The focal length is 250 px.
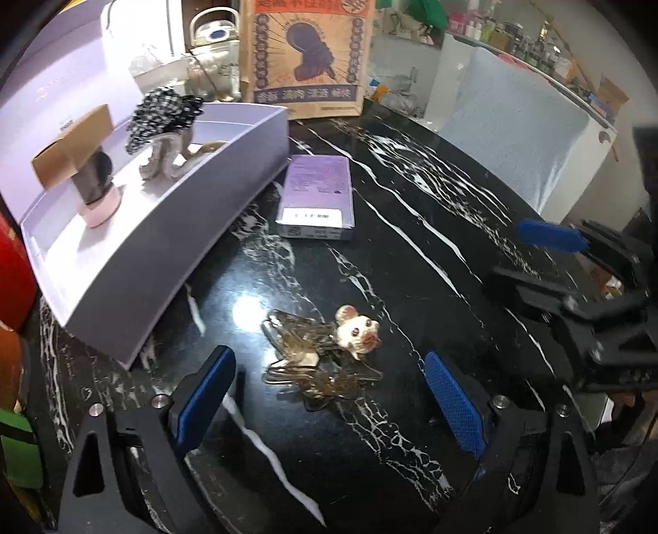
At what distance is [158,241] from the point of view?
0.11 m

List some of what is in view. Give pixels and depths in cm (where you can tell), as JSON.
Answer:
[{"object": "flat purple box", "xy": [316, 197], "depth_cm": 17.4}, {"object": "black marble table", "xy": [411, 266], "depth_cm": 16.6}, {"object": "open lilac gift box", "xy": [165, 246], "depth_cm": 12.1}, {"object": "small mouse charm", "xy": [324, 353]}]

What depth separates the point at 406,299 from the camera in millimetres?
152

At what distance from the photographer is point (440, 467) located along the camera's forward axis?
97 millimetres

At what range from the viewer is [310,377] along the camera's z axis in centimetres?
10.2

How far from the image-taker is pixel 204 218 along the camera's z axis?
0.15 m

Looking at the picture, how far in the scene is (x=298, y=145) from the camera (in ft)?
0.80

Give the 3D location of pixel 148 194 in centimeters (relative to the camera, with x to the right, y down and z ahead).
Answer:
(-17.4, -8.0, 19.0)

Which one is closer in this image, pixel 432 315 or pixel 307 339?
pixel 307 339

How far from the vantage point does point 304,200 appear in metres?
0.17

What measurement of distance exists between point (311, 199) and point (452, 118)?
773 millimetres

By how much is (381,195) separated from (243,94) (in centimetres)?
25.9

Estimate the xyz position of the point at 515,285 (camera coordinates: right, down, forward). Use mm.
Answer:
(86, 4, 92)

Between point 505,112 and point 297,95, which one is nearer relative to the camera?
point 297,95

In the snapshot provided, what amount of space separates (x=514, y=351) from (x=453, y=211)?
0.13 metres

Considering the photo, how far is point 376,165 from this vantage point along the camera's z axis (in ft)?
0.76

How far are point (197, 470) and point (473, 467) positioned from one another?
151 millimetres

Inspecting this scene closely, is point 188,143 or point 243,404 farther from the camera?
point 188,143
